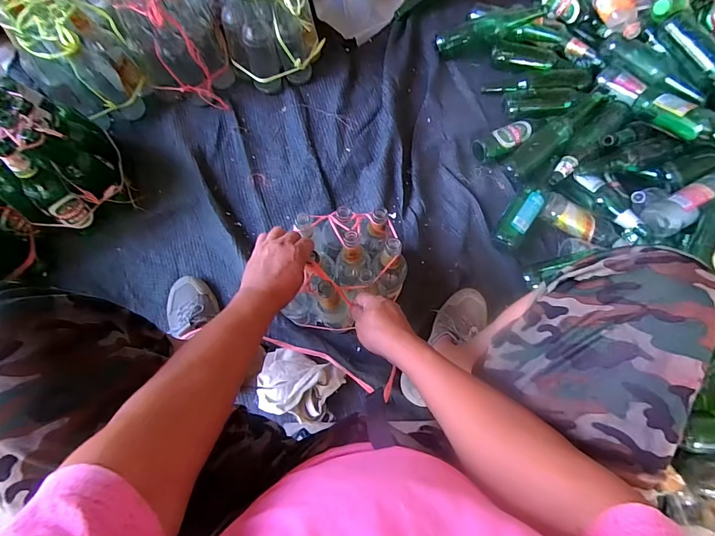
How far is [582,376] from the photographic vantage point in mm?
382

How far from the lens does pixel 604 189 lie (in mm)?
817

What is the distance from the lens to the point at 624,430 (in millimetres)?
360

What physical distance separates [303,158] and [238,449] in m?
0.68

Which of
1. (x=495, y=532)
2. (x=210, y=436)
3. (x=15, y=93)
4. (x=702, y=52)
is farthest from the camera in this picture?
(x=702, y=52)

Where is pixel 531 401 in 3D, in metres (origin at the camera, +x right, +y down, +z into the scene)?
(0.185, 0.140, 0.407)

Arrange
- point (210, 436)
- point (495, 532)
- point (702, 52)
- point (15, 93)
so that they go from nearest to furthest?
point (495, 532) → point (210, 436) → point (15, 93) → point (702, 52)

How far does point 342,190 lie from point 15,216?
715 mm

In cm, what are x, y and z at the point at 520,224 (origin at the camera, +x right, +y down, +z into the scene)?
(36.5, -10.1, 83.7)

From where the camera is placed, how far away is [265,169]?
35.71 inches

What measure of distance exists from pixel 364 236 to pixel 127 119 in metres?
0.73

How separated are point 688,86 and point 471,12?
0.54 meters

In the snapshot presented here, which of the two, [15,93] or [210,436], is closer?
[210,436]

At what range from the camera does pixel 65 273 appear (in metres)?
0.87

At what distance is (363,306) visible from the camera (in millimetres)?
570

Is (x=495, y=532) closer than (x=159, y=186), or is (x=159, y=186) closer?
(x=495, y=532)

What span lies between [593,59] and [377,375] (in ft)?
3.09

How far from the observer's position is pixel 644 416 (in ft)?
1.17

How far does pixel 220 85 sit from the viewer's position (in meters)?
0.94

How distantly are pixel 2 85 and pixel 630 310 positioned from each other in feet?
3.45

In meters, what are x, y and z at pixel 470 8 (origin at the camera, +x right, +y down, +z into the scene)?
(0.317, -0.733, 1.017)

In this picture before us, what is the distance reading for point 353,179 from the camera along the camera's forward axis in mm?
909

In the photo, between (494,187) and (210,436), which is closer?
(210,436)
